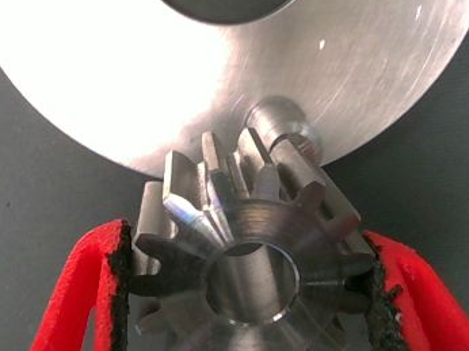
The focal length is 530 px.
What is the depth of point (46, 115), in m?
0.137
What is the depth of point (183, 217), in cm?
8.6
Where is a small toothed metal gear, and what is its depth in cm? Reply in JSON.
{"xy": [248, 241], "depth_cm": 8.4}
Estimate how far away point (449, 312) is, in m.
0.075
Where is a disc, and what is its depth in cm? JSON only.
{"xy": [128, 75], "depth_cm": 13.4}
